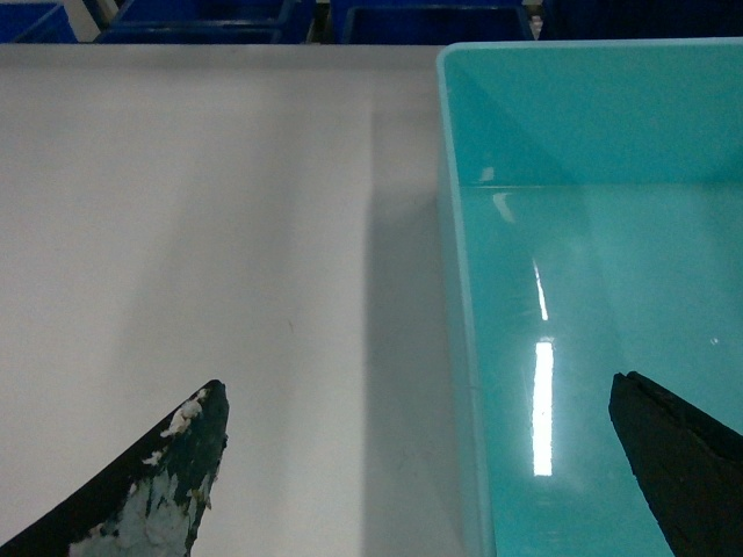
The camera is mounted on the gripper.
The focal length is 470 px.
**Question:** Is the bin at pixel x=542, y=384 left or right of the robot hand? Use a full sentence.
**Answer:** With respect to the fingers, the bin at pixel x=542, y=384 is located on the right.

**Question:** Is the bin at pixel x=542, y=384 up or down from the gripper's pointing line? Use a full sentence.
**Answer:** For pointing at the bin at pixel x=542, y=384, the required vertical shift in the end effector's frame is down.

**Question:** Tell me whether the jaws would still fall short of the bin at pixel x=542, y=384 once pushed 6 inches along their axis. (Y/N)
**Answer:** N

